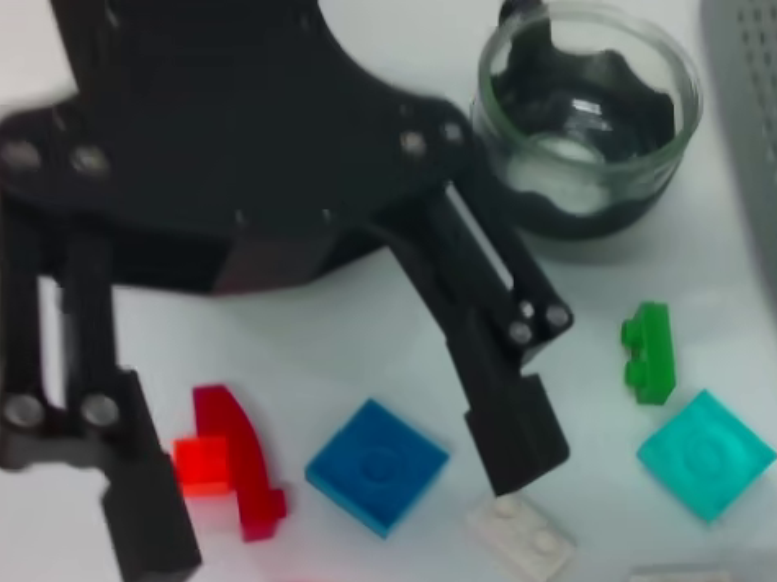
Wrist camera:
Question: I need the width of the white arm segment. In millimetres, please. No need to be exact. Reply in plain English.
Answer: I can't spot any white arm segment.

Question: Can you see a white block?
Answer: Yes.

